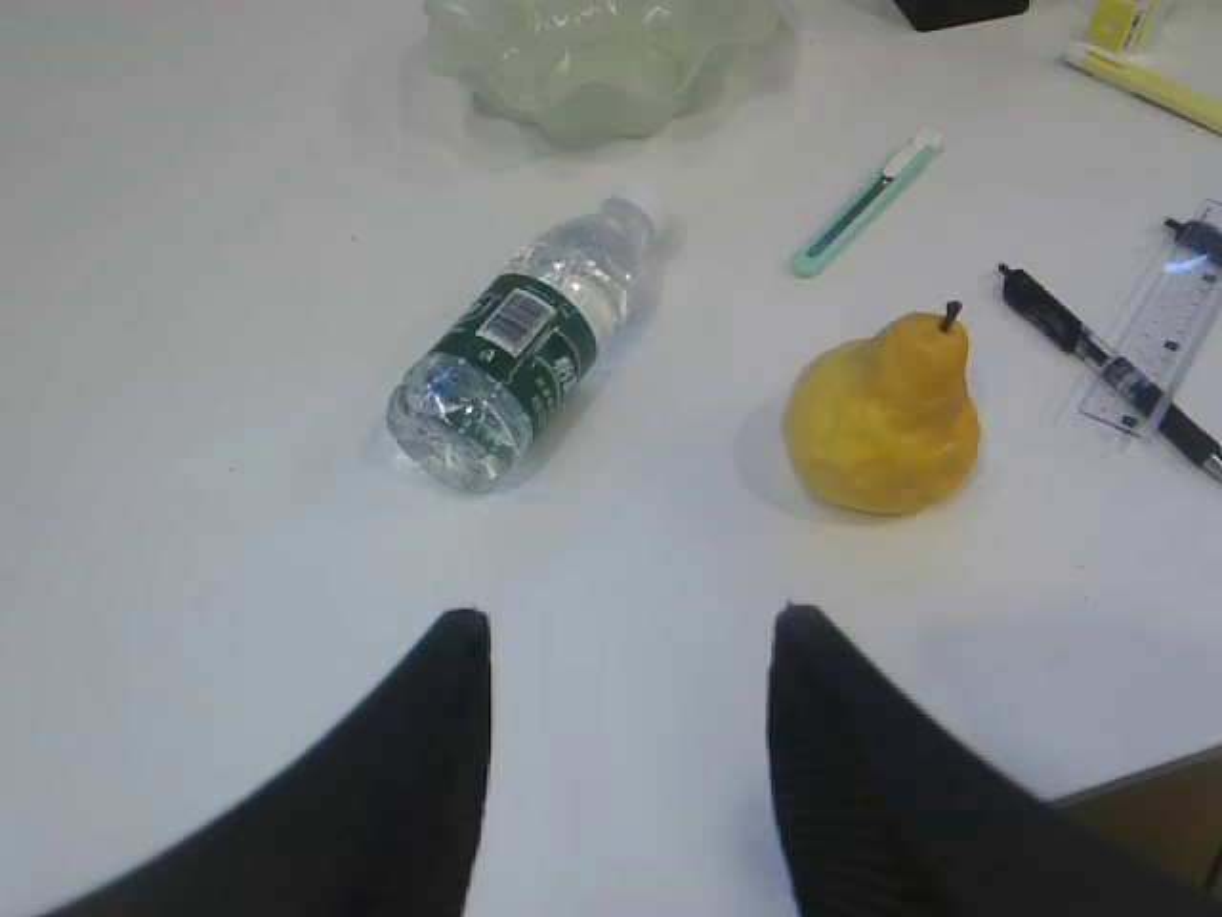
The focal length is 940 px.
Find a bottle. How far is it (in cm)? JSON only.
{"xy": [468, 409], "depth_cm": 38.1}
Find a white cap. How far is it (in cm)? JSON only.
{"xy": [638, 191], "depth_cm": 46.6}
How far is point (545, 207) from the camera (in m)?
0.535
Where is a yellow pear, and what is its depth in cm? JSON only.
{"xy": [881, 415], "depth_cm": 34.7}
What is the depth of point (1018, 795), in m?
0.078
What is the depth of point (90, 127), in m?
0.631
